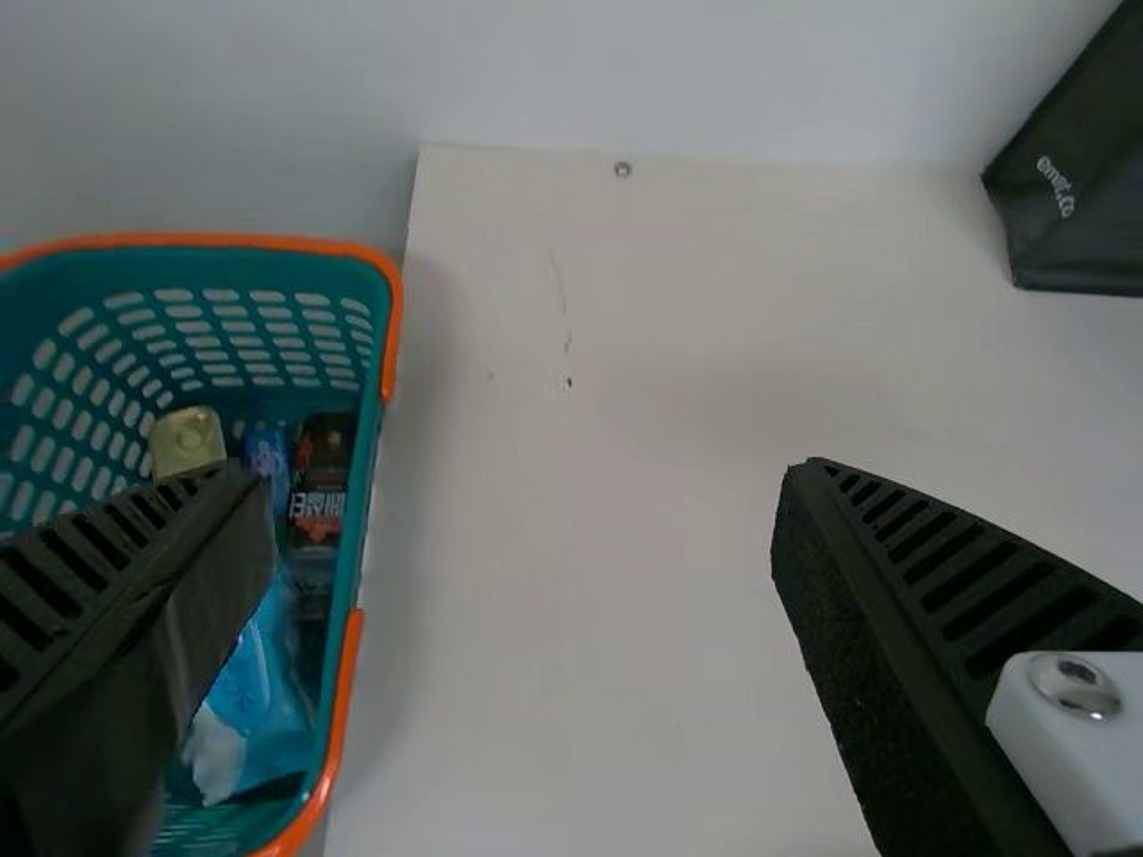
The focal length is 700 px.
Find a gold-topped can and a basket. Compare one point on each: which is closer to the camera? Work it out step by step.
Gold-topped can: at (188, 441), depth ≈ 55.3 cm
Basket: at (340, 607), depth ≈ 35.5 cm
Comparison: 35.5 < 55.3
Answer: basket
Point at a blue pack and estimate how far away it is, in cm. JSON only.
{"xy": [259, 688], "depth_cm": 46.7}
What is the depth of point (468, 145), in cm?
58.0
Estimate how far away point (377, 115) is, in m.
0.550
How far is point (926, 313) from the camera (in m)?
0.538
